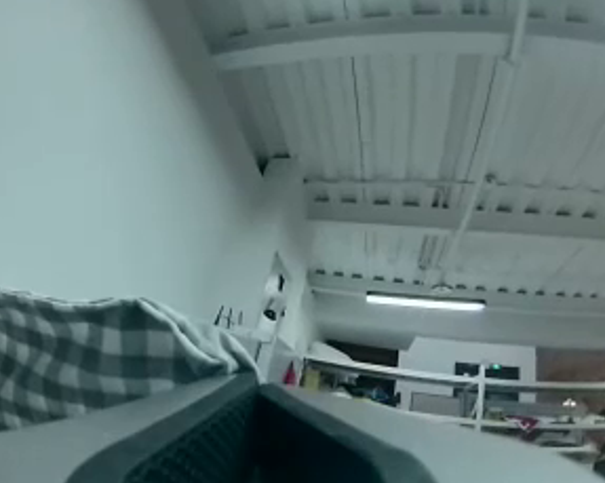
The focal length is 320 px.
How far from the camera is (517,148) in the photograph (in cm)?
179.9

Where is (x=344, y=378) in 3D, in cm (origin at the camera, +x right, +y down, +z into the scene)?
(59.5, 184.8, 414.8)

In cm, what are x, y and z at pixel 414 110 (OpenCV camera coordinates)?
(66.9, -75.5, 175.4)

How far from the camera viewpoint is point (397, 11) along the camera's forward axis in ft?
4.16

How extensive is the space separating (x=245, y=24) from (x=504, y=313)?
13.451 feet

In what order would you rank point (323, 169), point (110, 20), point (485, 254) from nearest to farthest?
point (110, 20), point (323, 169), point (485, 254)

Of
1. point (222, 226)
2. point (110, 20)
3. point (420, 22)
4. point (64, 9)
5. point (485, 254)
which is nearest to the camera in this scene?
point (64, 9)

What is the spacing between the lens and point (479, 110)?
1.65 meters

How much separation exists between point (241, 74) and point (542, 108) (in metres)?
1.76

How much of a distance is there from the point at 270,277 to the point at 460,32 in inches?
62.77

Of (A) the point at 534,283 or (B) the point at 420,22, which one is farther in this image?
(A) the point at 534,283

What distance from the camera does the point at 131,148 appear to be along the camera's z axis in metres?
1.03

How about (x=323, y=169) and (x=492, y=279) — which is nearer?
(x=323, y=169)

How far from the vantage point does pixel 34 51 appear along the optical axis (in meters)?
0.61

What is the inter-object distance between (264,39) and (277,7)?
0.569 feet

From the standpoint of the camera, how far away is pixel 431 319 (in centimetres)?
386.8

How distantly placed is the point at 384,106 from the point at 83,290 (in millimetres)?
1775

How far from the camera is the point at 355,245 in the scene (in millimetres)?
3279

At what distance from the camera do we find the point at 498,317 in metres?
3.65

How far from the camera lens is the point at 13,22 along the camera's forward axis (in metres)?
0.52

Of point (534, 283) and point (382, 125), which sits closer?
point (382, 125)

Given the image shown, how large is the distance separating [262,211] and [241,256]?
35.5cm

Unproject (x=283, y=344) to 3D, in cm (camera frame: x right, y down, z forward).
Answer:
(-6.5, 38.3, 114.8)
